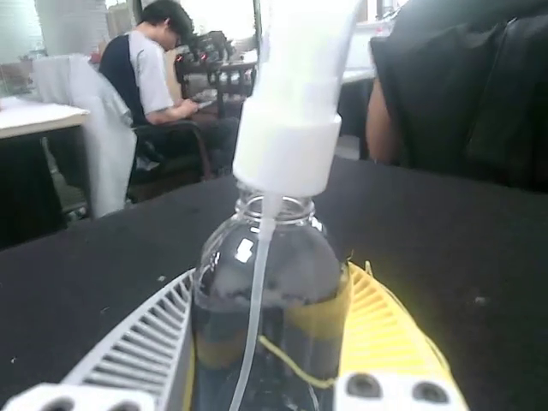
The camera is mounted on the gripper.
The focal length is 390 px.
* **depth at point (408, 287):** 25.9 cm
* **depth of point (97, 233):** 36.8 cm
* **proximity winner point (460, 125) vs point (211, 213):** Point (211, 213)
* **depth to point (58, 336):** 23.9 cm
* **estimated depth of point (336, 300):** 9.9 cm
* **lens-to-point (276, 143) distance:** 8.6 cm
